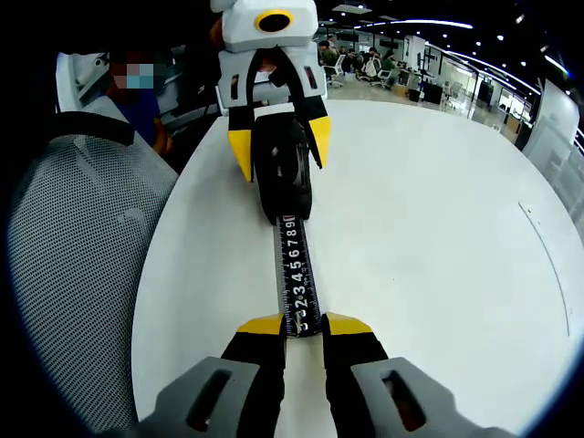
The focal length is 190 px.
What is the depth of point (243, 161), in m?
0.159
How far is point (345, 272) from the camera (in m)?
0.146
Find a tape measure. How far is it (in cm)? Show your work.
Location: (297, 278)
Edges: (280, 278), (312, 273)
Apparent size = sqrt((312 - 280)^2 + (278 - 273)^2) = 32 px
Actual size: about 2.4 cm
Distance from the camera = focal length * actual size / apparent size = 190 * 2.4 / 32 = 14.2 cm
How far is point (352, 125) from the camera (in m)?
0.327
